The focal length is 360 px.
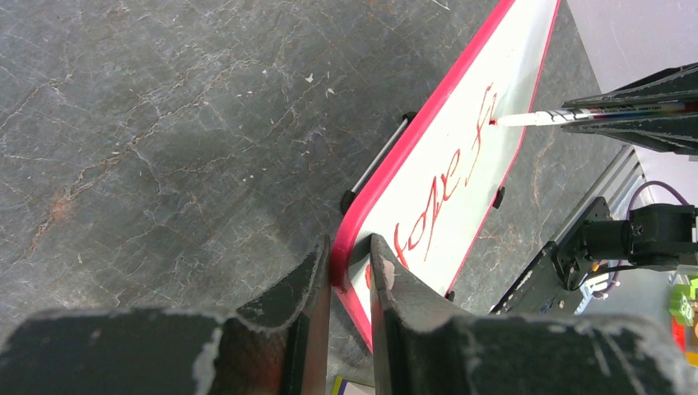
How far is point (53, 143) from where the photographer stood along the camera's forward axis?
0.24 metres

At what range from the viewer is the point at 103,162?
0.846ft

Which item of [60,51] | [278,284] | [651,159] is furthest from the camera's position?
[651,159]

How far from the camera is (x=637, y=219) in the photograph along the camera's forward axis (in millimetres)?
502

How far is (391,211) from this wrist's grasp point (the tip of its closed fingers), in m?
0.02

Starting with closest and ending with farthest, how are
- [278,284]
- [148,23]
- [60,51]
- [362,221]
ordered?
[278,284] → [362,221] → [60,51] → [148,23]

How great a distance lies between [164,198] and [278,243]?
10.0 cm

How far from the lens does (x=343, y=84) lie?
376mm

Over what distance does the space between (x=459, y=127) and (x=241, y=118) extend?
200 millimetres

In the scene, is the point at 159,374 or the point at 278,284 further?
the point at 278,284

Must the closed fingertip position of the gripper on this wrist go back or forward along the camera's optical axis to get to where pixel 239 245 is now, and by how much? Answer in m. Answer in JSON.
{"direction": "forward", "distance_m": 0.152}

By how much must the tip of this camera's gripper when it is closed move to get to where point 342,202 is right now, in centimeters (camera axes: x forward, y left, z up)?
(20.7, 1.0, 1.5)

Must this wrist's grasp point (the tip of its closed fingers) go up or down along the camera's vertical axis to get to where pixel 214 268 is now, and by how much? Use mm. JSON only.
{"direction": "down", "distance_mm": 38}

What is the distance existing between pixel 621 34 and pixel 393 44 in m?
0.53

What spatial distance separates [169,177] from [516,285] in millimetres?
448

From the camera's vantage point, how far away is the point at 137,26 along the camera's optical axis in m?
0.28

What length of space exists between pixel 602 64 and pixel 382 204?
786mm

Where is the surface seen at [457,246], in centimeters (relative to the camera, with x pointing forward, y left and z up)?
(32.6, -9.4, -4.4)

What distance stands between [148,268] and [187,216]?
4.7cm

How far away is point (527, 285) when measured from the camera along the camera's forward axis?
50.0 cm

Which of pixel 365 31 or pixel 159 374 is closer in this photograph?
pixel 159 374

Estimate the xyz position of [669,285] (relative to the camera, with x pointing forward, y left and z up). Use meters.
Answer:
(0.757, -0.678, -0.186)

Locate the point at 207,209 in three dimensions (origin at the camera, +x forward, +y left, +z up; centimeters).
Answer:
(29.2, 12.1, -0.9)

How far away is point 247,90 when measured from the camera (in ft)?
1.05

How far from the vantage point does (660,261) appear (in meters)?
0.47

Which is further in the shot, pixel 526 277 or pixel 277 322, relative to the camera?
pixel 526 277

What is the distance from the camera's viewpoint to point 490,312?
17.92 inches
